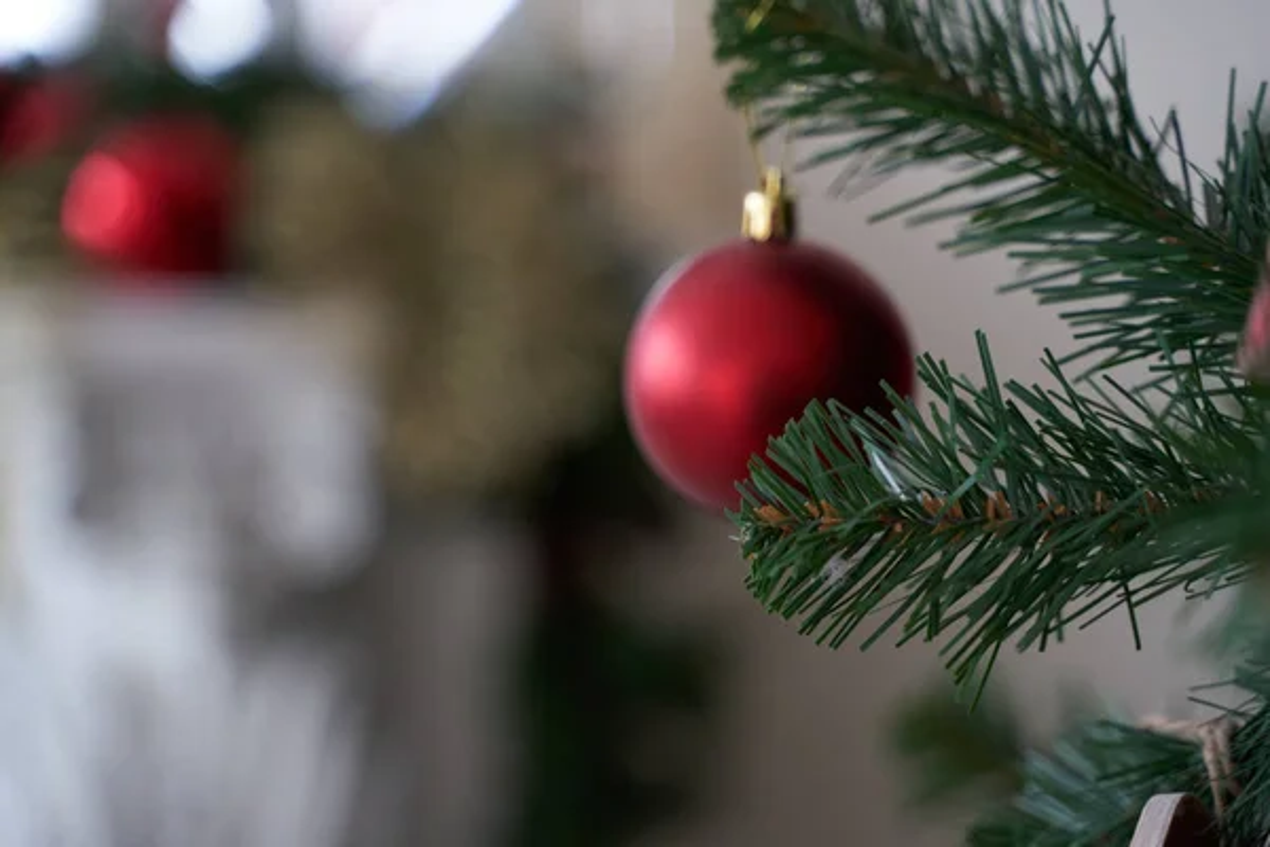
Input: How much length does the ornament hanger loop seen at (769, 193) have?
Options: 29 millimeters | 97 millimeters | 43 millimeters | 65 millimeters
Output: 29 millimeters
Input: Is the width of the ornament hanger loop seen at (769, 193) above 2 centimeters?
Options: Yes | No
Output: No
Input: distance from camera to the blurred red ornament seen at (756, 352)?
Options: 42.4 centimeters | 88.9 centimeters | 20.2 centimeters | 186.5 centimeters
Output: 42.4 centimeters
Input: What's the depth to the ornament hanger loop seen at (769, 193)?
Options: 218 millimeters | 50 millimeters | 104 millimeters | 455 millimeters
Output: 455 millimeters
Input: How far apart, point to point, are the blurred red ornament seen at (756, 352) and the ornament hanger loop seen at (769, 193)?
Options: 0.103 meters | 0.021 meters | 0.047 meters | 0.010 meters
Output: 0.047 meters
